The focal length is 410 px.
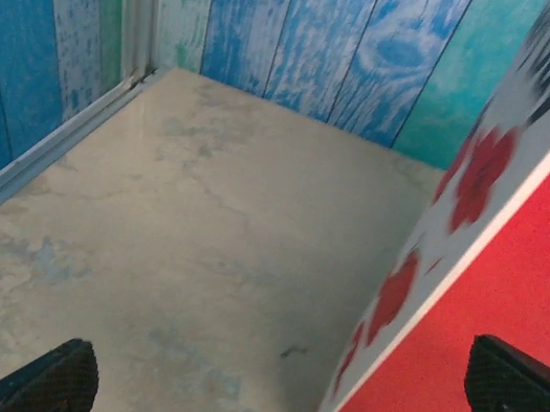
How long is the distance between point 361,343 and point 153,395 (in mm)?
137

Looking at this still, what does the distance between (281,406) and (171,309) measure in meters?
0.10

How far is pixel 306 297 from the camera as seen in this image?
1.112ft

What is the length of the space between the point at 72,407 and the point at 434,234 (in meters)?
0.15

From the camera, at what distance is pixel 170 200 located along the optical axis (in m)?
0.38

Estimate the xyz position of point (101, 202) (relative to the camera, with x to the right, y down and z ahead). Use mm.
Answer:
(-151, -3, 355)

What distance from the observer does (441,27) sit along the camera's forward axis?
46.7 centimetres

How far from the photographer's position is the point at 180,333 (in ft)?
0.95

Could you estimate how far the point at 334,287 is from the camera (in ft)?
1.17

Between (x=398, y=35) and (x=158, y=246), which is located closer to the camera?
(x=158, y=246)

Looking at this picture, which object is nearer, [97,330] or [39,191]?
[97,330]

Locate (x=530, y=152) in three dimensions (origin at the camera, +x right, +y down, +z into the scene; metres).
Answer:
(0.069, -0.015, 0.109)

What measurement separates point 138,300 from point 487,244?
0.25m

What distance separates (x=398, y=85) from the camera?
0.52m

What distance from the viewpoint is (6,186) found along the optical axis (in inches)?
14.59

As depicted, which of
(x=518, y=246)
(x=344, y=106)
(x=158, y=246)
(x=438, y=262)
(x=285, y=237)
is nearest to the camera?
(x=518, y=246)

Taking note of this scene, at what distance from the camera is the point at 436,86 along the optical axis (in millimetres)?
505
